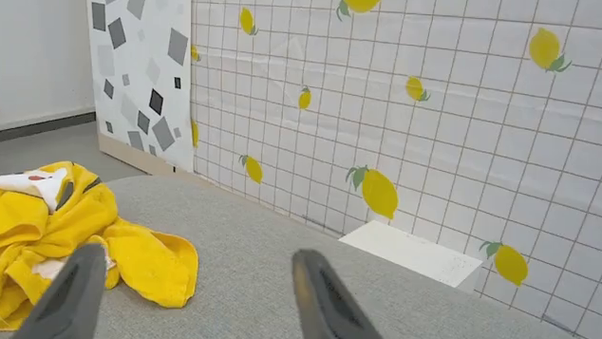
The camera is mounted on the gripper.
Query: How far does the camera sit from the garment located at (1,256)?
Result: Roughly 28.7 cm.
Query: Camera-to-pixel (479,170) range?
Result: It's 87.4 cm away.
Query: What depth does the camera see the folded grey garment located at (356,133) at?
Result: No folded grey garment in view, so I can't say.
